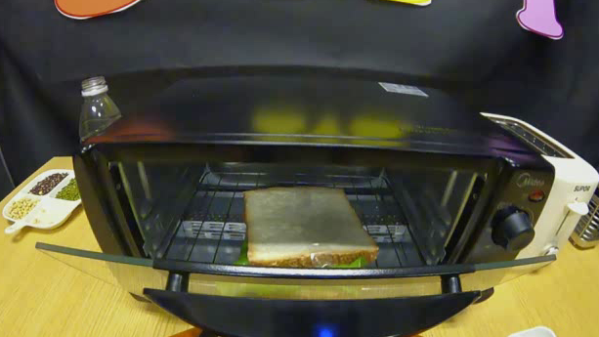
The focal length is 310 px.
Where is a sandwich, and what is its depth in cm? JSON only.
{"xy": [307, 229], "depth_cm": 25.6}
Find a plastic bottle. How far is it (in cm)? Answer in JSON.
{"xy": [97, 106], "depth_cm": 27.7}
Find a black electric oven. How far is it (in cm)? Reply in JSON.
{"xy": [301, 160], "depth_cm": 16.0}
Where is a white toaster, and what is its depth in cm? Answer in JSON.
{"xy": [560, 190], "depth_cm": 23.0}
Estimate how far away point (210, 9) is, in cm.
44.7
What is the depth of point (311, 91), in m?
0.26
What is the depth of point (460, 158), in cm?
16.0
